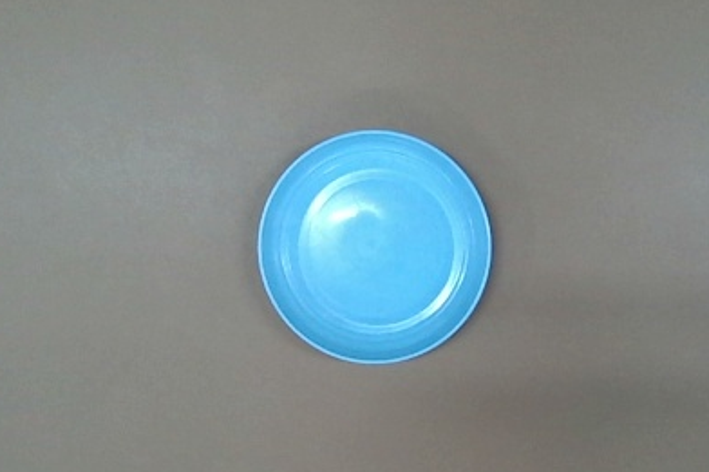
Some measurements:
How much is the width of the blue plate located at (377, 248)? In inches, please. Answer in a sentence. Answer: The width across the blue plate located at (377, 248) works out to 7.9 inches.
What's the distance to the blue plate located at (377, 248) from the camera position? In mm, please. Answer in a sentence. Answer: The camera sees the blue plate located at (377, 248) at a depth of 621 millimeters.
